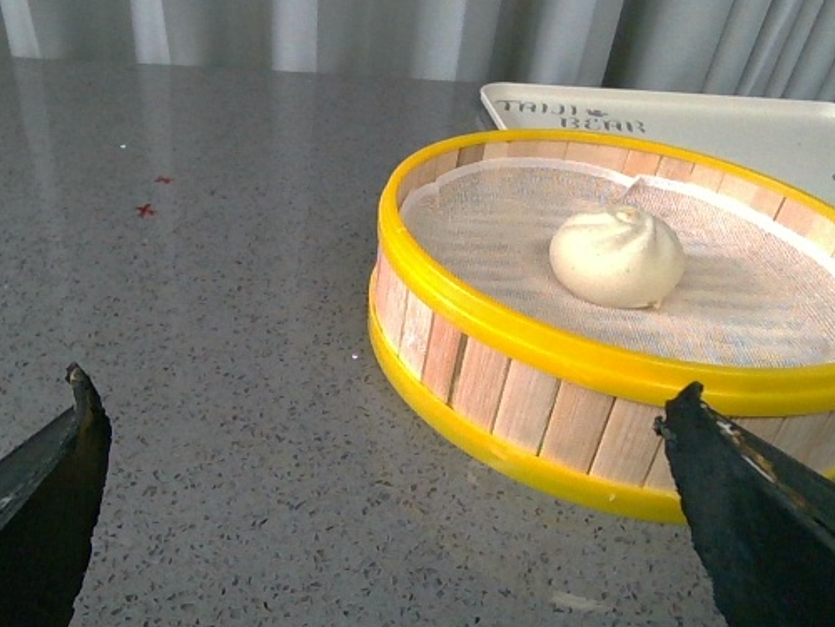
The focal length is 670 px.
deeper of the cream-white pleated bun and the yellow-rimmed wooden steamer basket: the cream-white pleated bun
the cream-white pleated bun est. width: 6 centimeters
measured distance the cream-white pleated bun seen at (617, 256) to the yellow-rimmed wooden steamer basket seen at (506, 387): 10 centimeters
